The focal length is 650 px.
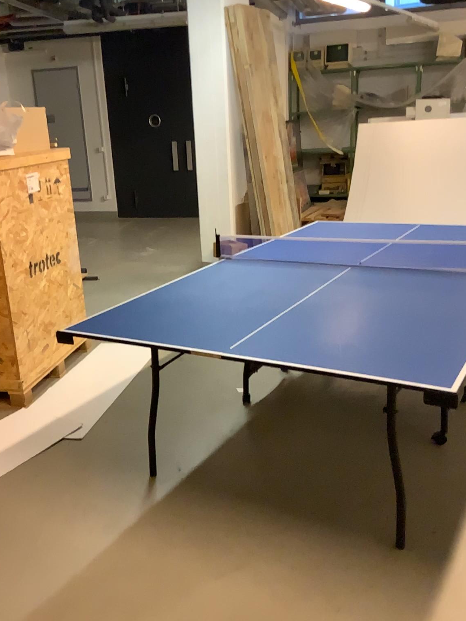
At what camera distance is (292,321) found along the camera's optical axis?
248 cm

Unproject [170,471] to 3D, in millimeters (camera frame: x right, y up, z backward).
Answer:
(-282, -723, -2918)

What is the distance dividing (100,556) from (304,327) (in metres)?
1.12

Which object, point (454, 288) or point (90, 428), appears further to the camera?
point (90, 428)

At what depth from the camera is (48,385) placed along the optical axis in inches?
157

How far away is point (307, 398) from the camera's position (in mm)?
3607

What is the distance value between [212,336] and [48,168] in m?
2.04

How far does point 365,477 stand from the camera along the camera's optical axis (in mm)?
2803

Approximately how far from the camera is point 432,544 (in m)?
2.37

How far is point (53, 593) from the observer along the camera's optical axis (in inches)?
86.2

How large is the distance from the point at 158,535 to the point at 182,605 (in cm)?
39

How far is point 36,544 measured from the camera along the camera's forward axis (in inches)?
96.2

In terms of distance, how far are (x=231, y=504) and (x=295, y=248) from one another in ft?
5.11

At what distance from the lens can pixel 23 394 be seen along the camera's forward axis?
3723 mm

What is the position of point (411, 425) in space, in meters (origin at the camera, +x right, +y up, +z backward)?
(0.88, -0.57, -3.22)

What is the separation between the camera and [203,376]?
398 cm

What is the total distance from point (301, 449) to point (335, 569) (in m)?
0.83

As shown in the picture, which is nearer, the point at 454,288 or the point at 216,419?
the point at 454,288

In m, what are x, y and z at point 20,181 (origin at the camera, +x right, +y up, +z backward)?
(-1.18, 0.72, -3.57)

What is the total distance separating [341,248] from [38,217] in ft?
5.80
